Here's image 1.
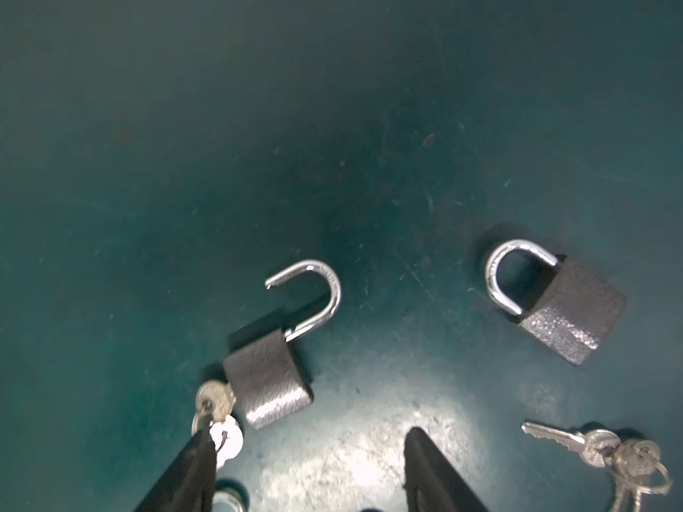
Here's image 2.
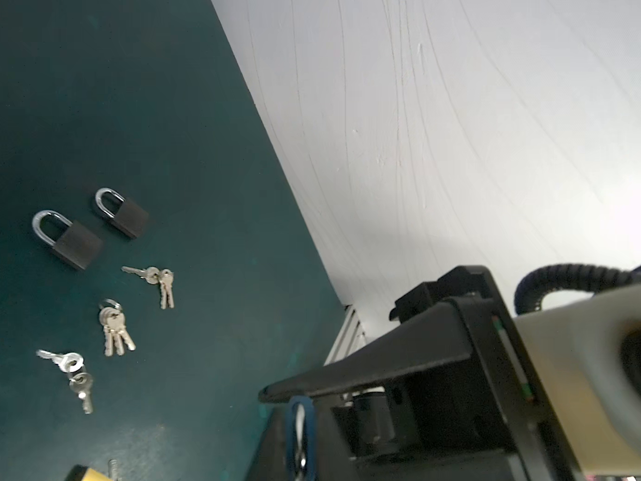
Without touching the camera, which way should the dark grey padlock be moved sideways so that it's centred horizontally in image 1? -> left
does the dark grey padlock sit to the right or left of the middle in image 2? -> left
